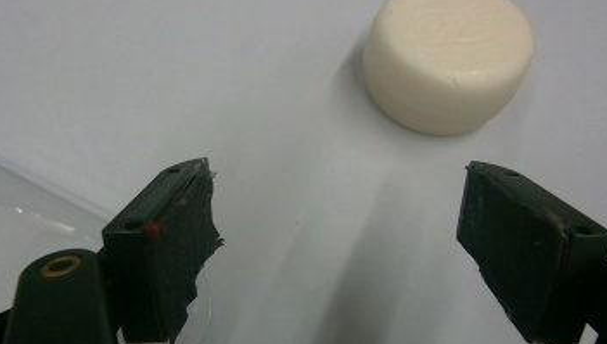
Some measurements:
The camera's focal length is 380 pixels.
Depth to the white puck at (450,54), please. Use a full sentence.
The range from the camera to the white puck at (450,54) is 5.5 inches.

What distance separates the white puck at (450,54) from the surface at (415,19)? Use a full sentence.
The white puck at (450,54) and the surface at (415,19) sit about 0.8 inches from each other.

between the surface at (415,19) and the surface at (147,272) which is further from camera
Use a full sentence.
Depth comparison of the surface at (415,19) and the surface at (147,272): the farther is the surface at (415,19).

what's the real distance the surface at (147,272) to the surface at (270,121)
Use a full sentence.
A string stretched from the surface at (147,272) to the surface at (270,121) would measure 4.3 inches.

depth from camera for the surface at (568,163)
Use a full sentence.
The estimated depth of the surface at (568,163) from the camera is 6.3 inches.

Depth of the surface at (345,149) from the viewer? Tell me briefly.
The depth of the surface at (345,149) is 6.4 inches.

